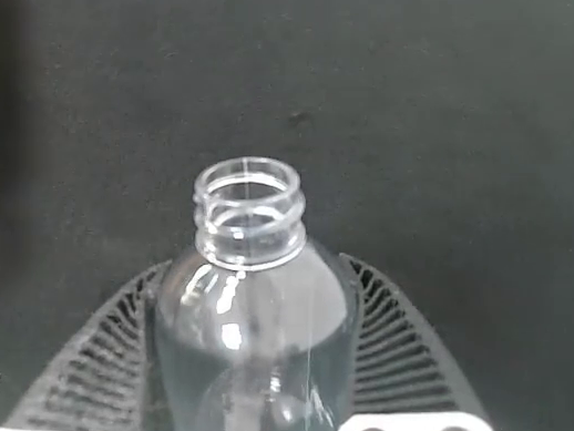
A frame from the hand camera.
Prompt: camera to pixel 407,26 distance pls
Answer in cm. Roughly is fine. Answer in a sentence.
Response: Looking through the camera, pixel 407,26 is about 27 cm away.

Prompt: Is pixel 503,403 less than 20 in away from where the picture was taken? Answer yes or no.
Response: yes

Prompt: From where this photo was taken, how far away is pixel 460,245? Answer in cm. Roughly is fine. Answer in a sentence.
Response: Seen from the camera, pixel 460,245 lies at a depth of 22 cm.

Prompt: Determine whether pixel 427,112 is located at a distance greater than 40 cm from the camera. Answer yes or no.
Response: no

